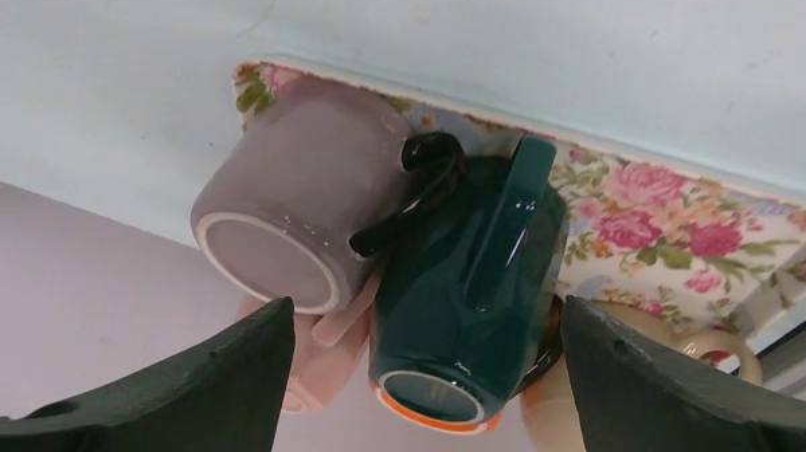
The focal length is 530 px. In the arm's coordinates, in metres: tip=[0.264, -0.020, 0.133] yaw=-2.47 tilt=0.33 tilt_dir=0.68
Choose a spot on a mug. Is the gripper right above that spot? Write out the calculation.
Mug: at (327, 177)
Where the gripper would land: (522, 73)
Error right in the picture: about -0.068 m
Error up in the picture: about -0.028 m
Picture right, in the arm's axes = (cos(yaw), sin(yaw)) = (cos(-2.47), sin(-2.47)) = (-0.783, -0.622)
Picture up, in the arm's axes = (-sin(yaw), cos(yaw)) = (0.622, -0.783)
Move = error right * picture right + error up * picture up = -0.068 * (-0.783, -0.622) + (-0.028) * (0.622, -0.783) = (0.036, 0.064) m
Goal = tip + move = (0.264, -0.020) + (0.036, 0.064) = (0.300, 0.044) m
Length of the move = sqrt(0.036^2 + 0.064^2) = 0.073 m
Lined up (within 0.02 m)? 0.073 >= 0.02, so no
